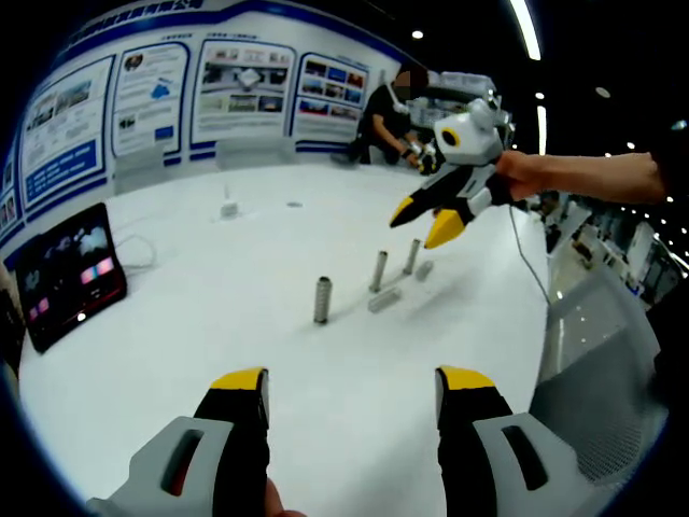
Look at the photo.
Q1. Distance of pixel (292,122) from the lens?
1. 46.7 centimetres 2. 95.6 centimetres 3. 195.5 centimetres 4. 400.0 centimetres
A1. 3

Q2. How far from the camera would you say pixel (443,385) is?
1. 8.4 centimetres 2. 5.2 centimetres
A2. 1

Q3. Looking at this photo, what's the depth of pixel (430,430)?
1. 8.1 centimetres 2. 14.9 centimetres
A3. 2

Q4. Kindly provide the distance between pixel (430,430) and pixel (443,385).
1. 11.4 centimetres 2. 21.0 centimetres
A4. 1

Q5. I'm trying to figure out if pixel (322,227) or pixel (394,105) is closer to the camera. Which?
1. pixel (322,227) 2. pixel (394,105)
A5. 1

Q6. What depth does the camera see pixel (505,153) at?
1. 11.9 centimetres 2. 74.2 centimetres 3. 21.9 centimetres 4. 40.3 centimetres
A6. 3

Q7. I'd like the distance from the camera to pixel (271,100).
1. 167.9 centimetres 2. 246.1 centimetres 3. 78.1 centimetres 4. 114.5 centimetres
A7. 1

